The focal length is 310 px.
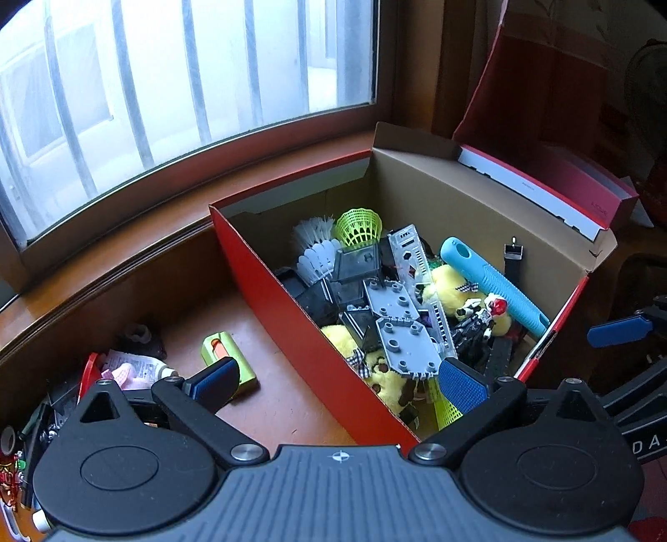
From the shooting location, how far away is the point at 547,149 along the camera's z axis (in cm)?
58.7

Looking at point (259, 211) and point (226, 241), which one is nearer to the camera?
point (226, 241)

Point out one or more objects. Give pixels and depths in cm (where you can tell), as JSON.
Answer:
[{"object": "red box", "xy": [292, 317], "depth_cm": 24.1}, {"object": "desk", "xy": [267, 400], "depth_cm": 29.0}, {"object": "green lighter", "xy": [239, 356]}]

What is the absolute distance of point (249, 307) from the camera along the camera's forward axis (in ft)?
1.222

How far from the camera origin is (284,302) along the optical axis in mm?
241

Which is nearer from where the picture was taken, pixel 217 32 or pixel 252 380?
pixel 252 380

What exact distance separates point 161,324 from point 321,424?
0.238 metres

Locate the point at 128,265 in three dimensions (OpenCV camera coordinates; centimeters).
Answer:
(-24.4, -2.3, 29.6)

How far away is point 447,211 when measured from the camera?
1.209 feet

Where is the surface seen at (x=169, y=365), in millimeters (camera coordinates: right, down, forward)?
(-199, 92, 311)

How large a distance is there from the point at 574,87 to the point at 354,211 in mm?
693

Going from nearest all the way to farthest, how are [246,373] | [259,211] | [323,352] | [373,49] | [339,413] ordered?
1. [323,352]
2. [339,413]
3. [246,373]
4. [259,211]
5. [373,49]

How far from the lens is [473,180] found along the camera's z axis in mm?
424

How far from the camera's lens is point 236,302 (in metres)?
0.378

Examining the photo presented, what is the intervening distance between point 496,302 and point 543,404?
0.213 meters

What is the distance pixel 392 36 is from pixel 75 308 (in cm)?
66.8

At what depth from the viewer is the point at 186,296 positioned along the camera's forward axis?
1.197 ft

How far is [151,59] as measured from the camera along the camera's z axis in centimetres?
33.9
